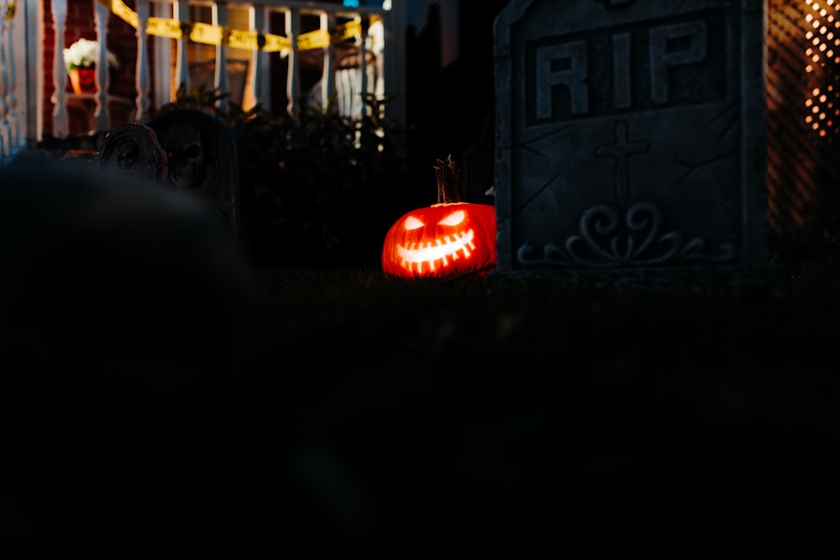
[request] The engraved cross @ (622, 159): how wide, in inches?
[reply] 4.2
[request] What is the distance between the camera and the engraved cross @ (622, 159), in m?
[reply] 1.952
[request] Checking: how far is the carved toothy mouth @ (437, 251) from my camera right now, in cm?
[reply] 242.0
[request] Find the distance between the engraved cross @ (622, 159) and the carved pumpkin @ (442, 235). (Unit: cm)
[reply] 60.8
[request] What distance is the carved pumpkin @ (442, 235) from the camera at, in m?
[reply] 2.425
